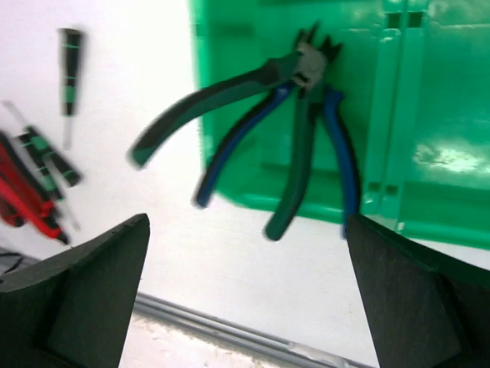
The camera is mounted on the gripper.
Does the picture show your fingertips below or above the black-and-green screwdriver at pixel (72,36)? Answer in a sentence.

The fingertips appear below the black-and-green screwdriver at pixel (72,36) in the picture.

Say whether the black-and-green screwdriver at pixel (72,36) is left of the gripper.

yes

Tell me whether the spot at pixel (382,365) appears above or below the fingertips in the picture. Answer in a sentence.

The spot at pixel (382,365) appears below the fingertips in the picture.

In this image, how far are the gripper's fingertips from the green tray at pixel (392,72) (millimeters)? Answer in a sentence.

From the end effector fingertips to the green tray at pixel (392,72) it is 104 millimeters.

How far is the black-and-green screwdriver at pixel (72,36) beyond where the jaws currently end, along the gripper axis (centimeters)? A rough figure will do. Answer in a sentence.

Along the gripper's pointing direction, the black-and-green screwdriver at pixel (72,36) lies ahead of the fingertips by 23 centimeters.

